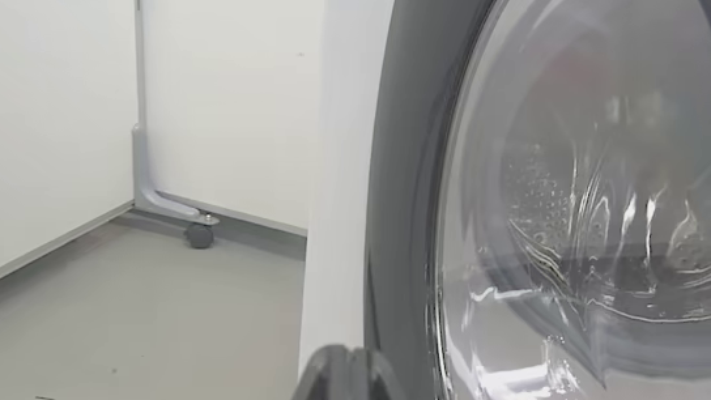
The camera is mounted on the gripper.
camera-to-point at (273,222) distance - 126 cm.
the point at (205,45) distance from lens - 121 cm.
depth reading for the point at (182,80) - 125 cm.
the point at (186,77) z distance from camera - 124 cm.
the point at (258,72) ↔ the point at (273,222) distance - 28 cm.
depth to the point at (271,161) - 123 cm.
